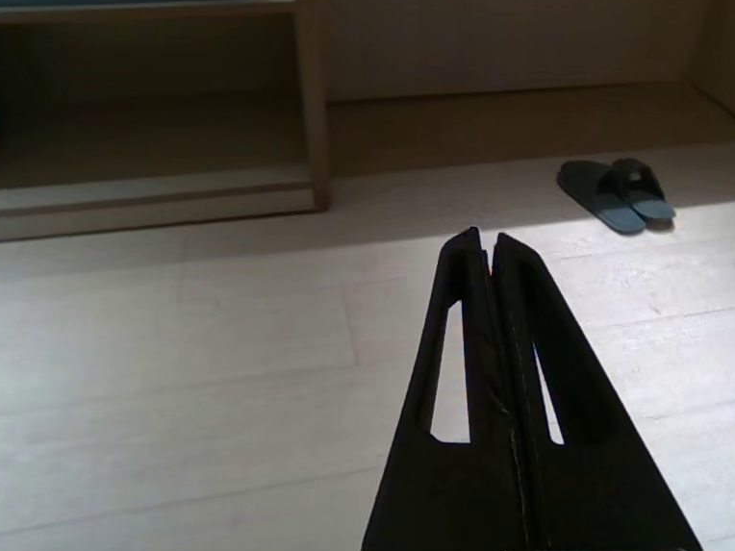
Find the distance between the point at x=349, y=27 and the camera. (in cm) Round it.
approximately 163 cm
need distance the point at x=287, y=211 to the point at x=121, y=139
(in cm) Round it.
approximately 43 cm
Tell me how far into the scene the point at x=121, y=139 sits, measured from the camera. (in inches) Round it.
approximately 57 in
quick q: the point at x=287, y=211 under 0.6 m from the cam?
no
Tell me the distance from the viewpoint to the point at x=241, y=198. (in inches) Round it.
approximately 51 in
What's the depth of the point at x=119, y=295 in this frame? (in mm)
approximately 1154 mm
